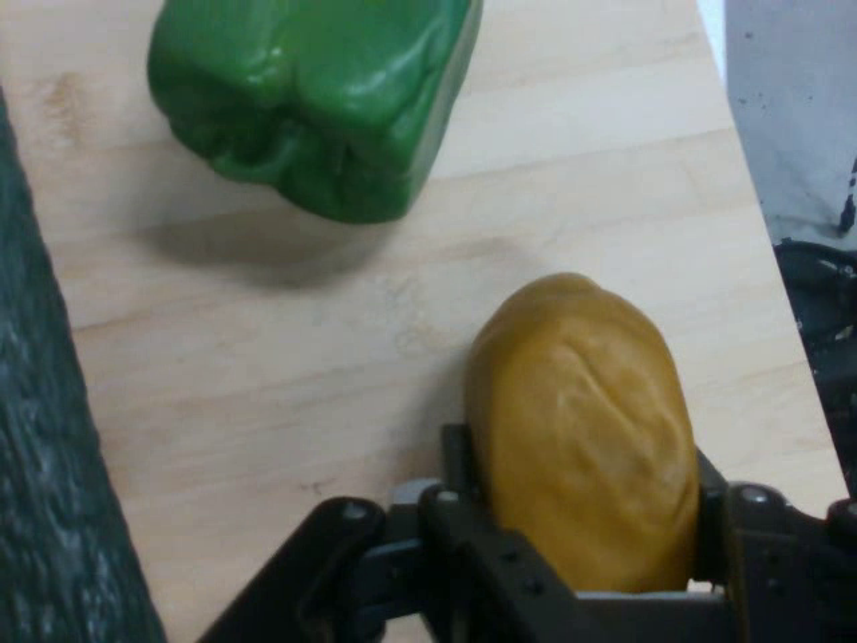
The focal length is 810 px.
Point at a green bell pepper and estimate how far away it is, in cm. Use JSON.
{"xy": [315, 94], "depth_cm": 16.4}
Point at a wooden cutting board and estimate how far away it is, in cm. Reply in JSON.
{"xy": [268, 363], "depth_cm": 21.2}
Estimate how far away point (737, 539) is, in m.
0.12
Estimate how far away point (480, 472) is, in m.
0.15
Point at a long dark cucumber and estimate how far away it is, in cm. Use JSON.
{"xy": [40, 469], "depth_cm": 17.1}
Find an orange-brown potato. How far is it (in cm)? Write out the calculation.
Pixel: (583, 402)
Edges: (479, 468), (687, 413)
Size in the image = √((687 - 479)² + (468 - 413)²) = 215 px
True size ≈ 4.0 cm
Depth = focal length · true size / size in the image = 810 · 4.0 / 215 = 15.1 cm
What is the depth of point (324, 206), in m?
0.21
